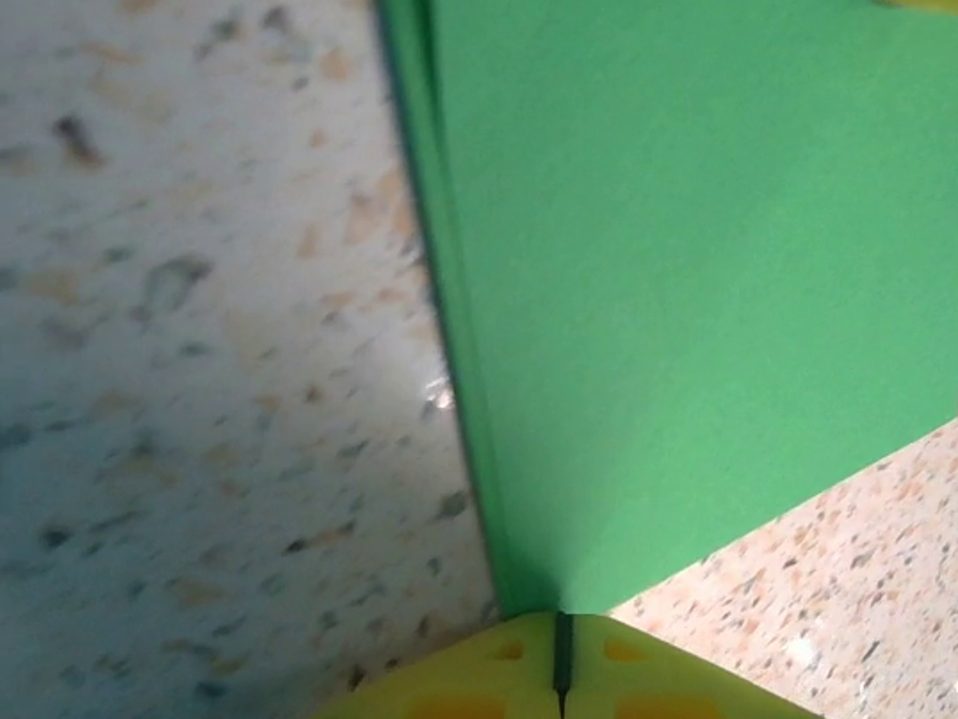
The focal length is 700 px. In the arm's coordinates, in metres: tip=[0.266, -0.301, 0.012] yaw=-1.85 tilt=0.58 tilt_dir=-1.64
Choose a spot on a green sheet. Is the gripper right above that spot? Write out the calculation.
Green sheet: pixel (706, 187)
Where the gripper would land: (554, 644)
Offset right in the image: about 0.021 m
Offset up in the image: about 0.059 m
Image right, in the arm's axes = (cos(yaw), sin(yaw)) = (cos(-1.85), sin(-1.85)) = (-0.276, -0.961)
Image up, in the arm's axes = (-sin(yaw), cos(yaw)) = (0.961, -0.276)
Move = offset right * image right + offset up * image up = 0.021 * (-0.276, -0.961) + 0.059 * (0.961, -0.276) = (0.051, -0.036) m
Goal = tip + move = (0.266, -0.301) + (0.051, -0.036) = (0.317, -0.337) m
Length of the move = sqrt(0.051^2 + (-0.036)^2) = 0.062 m
Lined up (within 0.02 m)? 0.062 >= 0.02, so no
